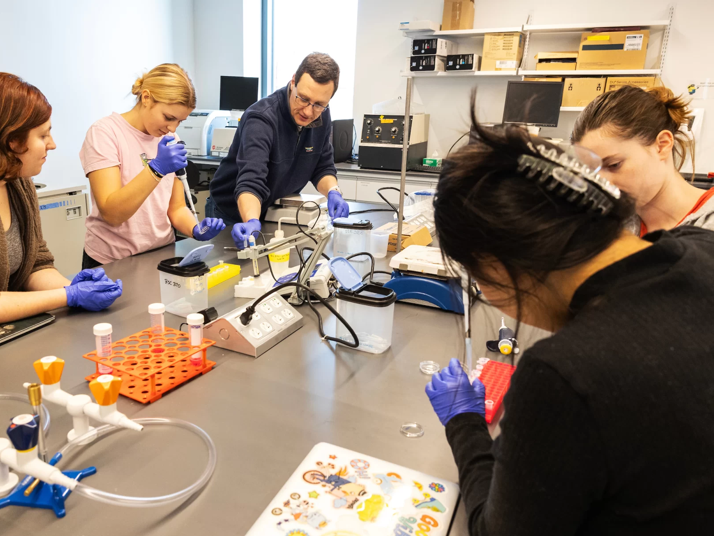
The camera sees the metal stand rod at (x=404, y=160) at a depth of 2237 mm.
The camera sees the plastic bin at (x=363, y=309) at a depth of 1640 mm.
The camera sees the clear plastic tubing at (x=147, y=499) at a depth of 1115 mm.
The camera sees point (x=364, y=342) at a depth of 1655 mm.
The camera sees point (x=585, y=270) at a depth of 977 mm.
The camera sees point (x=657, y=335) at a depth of 894 mm.
